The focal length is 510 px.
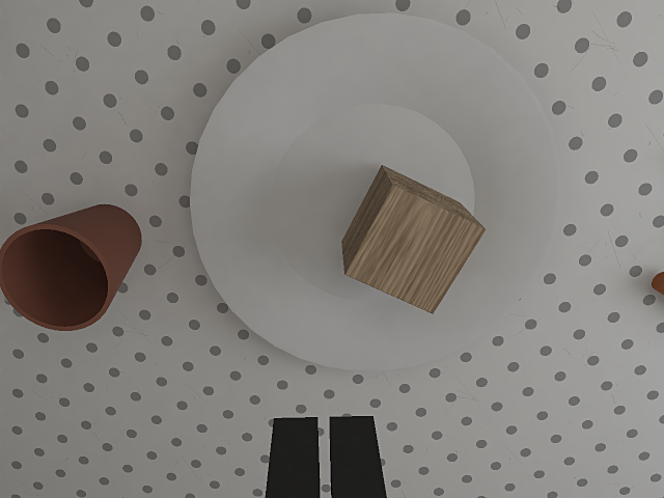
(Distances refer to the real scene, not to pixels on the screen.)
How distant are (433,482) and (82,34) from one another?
1.390 ft

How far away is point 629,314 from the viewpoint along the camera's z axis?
1.244ft

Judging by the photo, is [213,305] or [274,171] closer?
[274,171]

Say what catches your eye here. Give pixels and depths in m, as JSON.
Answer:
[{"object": "plate", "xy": [325, 161], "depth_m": 0.333}, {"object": "cup", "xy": [67, 268], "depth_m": 0.331}, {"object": "block", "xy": [409, 240], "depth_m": 0.290}]

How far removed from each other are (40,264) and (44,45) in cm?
13.6

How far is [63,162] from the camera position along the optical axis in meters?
0.334

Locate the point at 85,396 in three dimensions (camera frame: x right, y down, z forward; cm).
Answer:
(-19.7, 11.8, 39.9)

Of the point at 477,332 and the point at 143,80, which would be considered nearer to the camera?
the point at 143,80

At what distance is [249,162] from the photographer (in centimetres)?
32.6

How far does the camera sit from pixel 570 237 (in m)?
0.358

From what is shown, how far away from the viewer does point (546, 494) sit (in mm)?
437

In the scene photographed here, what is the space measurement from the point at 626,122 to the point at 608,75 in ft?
0.109

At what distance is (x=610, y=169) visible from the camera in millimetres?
342

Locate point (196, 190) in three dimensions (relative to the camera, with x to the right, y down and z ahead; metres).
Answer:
(-0.088, -0.038, 0.326)

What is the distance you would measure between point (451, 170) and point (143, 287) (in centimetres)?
23.2

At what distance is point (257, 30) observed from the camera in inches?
12.15

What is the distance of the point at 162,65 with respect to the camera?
31.5cm
